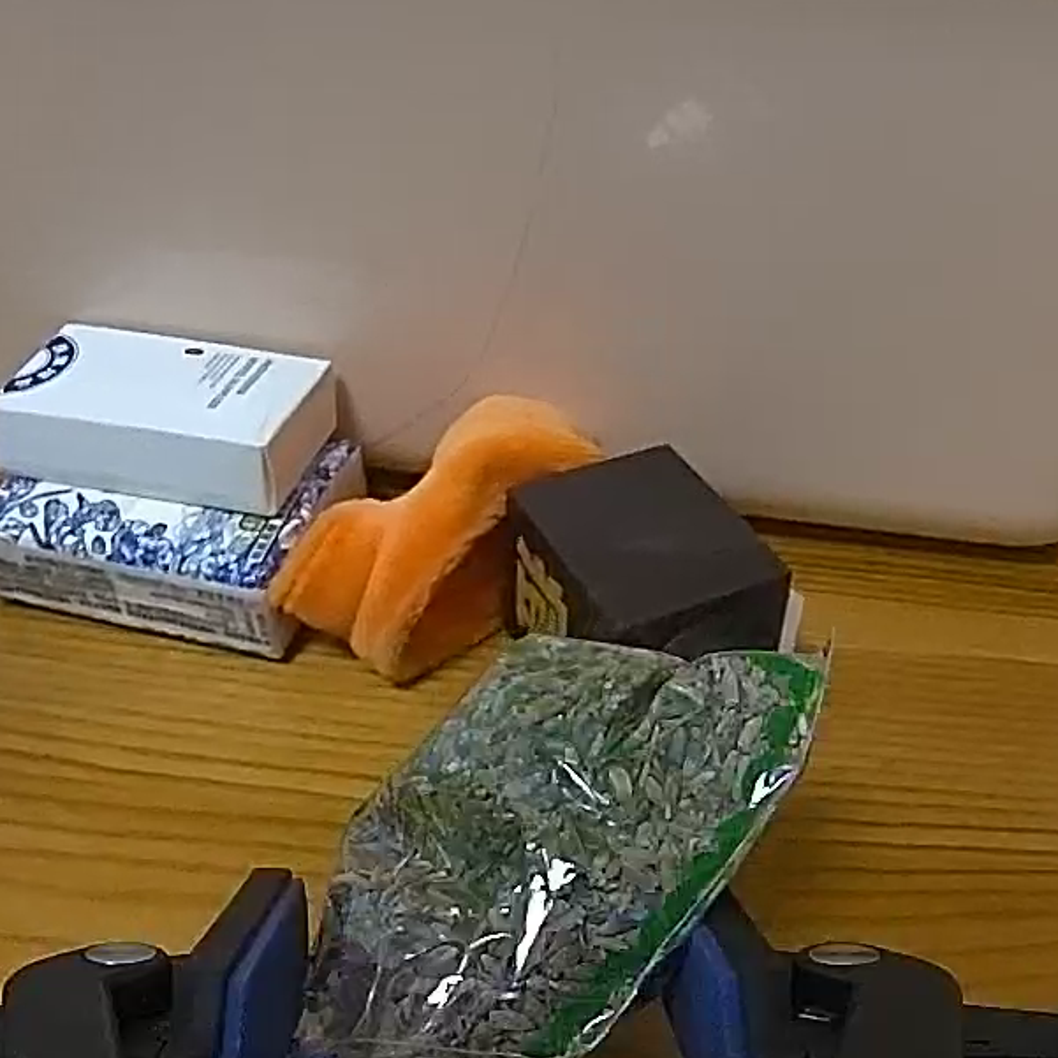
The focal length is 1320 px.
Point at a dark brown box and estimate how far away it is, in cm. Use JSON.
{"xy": [645, 569], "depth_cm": 20.7}
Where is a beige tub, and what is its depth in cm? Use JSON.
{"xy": [548, 138], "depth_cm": 20.7}
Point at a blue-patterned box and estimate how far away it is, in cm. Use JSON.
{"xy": [127, 557], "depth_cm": 22.9}
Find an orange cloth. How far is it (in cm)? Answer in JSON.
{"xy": [425, 543], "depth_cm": 21.8}
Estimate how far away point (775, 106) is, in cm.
19.4
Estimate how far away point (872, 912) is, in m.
0.19
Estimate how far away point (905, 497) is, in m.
0.24
